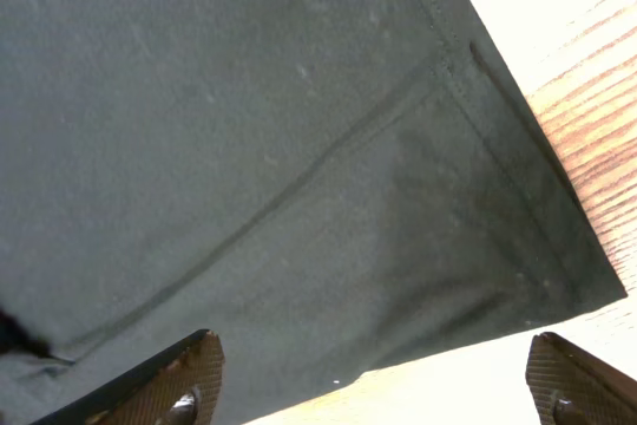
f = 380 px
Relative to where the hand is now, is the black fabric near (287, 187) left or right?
Left for the black fabric near (287, 187).

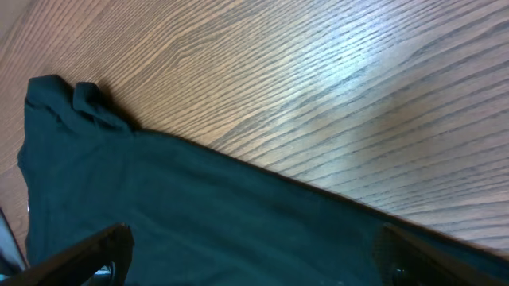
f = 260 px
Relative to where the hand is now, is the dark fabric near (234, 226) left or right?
Left for the dark fabric.

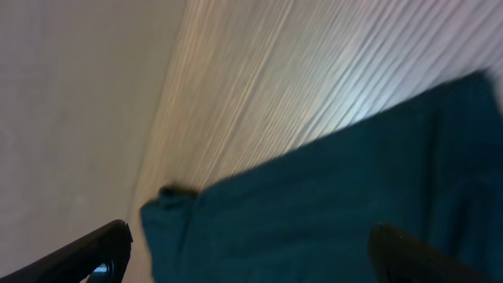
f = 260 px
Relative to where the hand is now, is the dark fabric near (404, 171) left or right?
Right for the dark fabric.

